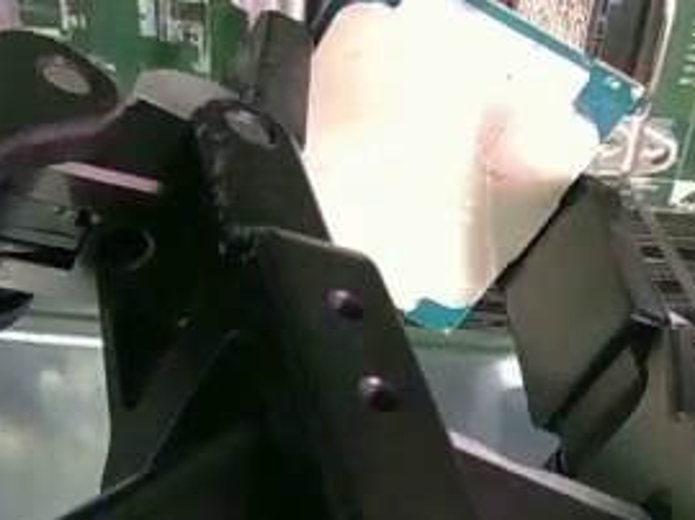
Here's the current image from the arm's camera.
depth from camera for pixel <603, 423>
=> approximately 121 millimeters
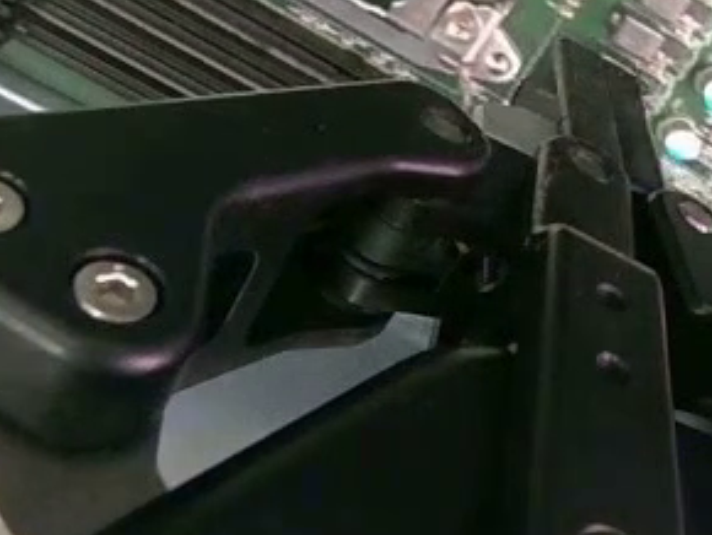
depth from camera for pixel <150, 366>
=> approximately 71 millimeters
